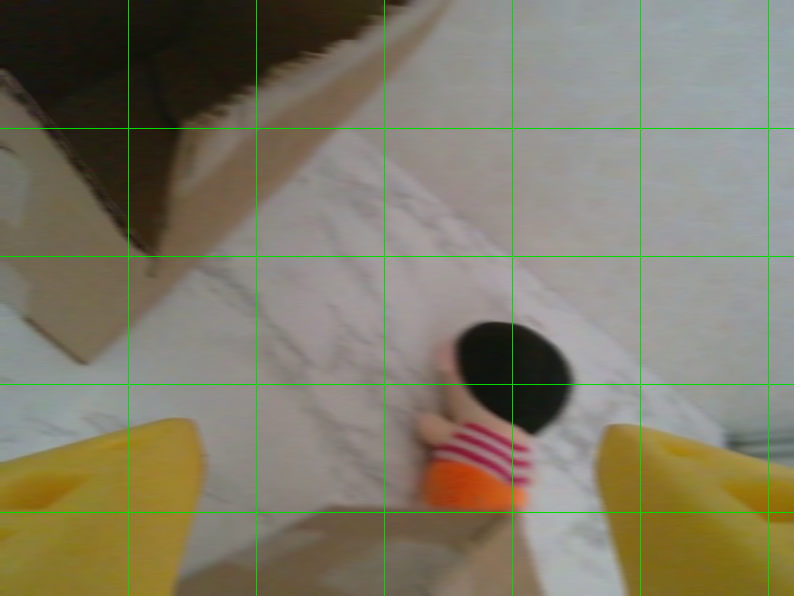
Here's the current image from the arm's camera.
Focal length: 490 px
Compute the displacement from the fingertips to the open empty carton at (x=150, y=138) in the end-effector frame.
Left: 18.0cm; up: 0.1cm; forward: 28.1cm.
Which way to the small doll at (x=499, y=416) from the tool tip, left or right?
Right.
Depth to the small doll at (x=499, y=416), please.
Approximately 37.9cm.
